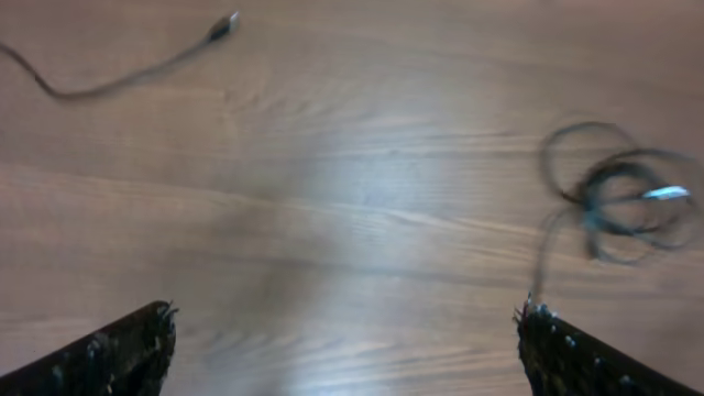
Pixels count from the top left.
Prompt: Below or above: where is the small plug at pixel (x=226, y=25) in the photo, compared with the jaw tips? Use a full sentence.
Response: The small plug at pixel (x=226, y=25) appears above the jaw tips in the photo.

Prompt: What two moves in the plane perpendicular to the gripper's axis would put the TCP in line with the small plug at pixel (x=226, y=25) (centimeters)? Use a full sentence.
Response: In the tool frame, pointing the fingers straight at the small plug at pixel (x=226, y=25) calls for a shift of 15.6 cm left and 7.1 cm up.

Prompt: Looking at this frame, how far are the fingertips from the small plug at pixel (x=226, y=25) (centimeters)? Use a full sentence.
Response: Right now, the small plug at pixel (x=226, y=25) is 44.7 cm from the gripper tips.

